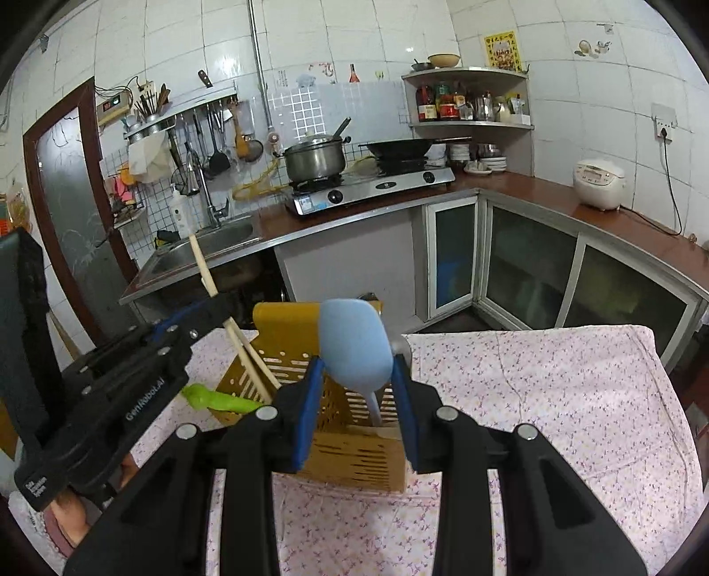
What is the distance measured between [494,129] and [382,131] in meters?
0.723

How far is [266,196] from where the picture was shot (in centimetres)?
127.9

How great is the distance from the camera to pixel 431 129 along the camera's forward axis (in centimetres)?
139.7

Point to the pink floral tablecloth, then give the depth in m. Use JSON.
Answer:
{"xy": [531, 398], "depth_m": 0.254}

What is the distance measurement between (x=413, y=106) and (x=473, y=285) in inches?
43.79

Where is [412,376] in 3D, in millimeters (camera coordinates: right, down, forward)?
(72, 107, 325)

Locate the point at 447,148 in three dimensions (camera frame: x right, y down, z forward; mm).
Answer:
(570, -879, 1448)

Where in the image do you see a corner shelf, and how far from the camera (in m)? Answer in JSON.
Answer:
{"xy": [474, 102], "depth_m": 1.141}

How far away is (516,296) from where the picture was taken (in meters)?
1.138

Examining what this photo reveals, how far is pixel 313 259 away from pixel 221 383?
0.821 metres

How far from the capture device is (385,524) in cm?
17.9

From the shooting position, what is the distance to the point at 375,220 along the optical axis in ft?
3.382

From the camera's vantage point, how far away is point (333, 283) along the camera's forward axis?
1078 millimetres

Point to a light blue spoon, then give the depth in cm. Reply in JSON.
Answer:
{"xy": [354, 346], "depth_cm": 11.1}

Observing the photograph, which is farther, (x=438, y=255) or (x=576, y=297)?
(x=438, y=255)

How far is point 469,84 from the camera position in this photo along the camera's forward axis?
1.204 meters

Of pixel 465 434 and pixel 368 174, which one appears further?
pixel 368 174

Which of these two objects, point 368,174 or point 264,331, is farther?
point 368,174

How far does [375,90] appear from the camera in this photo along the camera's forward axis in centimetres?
122.6

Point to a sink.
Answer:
(208, 247)

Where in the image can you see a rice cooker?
(597, 184)

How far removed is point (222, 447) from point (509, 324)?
4.534 feet

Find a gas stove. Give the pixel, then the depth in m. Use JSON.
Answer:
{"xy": [372, 186], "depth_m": 0.967}
